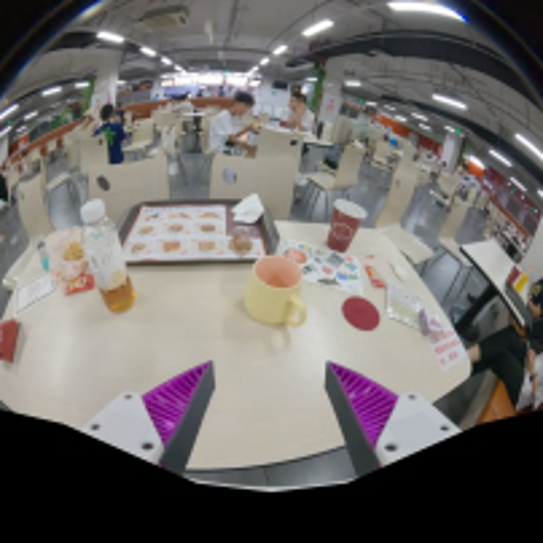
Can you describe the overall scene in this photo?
A wide-angle view shows a large indoor dining hall with many pale tables and chairs, and some people seated in the background. On the nearest table are a tray, a plastic bottle, a mug, a paper cup and various printed papers. Two gripper fingers reach in from the bottom of the view.
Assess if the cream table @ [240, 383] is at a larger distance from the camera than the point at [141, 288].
no
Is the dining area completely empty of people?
No, several people are sitting in the background and at the side.
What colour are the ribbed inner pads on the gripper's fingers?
Purple
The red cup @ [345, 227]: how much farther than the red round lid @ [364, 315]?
Close to 0.105 metres.
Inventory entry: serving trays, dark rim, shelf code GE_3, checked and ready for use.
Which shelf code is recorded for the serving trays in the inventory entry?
The serving trays are recorded under shelf code GE_3.
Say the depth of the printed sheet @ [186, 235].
Estimated at 0.555 metres.
